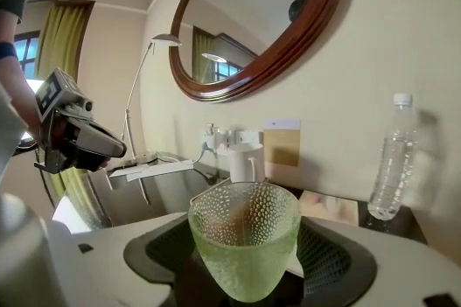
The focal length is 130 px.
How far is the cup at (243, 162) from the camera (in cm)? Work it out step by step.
Actual size ≈ 7.6 cm
Edges: (229, 163), (263, 162)
Apparent size = sqrt((263 - 229)^2 + (163 - 162)^2) = 34 px
Distance from the camera = focal length * actual size / apparent size = 130 * 7.6 / 34 = 29.1 cm
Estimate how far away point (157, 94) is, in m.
0.75
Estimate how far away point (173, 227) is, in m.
0.06
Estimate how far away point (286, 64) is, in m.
0.27
